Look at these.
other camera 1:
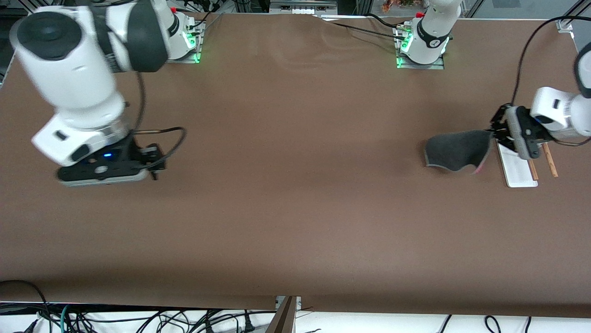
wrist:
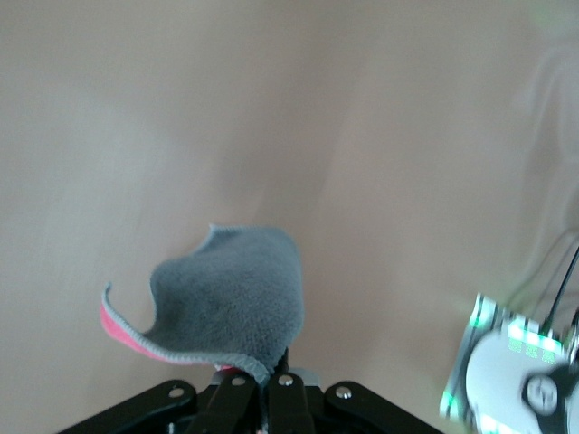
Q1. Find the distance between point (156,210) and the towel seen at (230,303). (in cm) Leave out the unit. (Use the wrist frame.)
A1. 28.1

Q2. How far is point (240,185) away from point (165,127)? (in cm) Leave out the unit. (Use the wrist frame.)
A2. 11.1

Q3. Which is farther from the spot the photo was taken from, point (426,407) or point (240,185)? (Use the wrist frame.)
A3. point (426,407)

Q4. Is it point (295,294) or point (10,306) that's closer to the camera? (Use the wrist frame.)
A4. point (295,294)

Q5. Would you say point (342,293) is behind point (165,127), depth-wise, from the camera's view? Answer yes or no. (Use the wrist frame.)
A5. yes

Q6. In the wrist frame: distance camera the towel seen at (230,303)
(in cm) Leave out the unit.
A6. 15.8

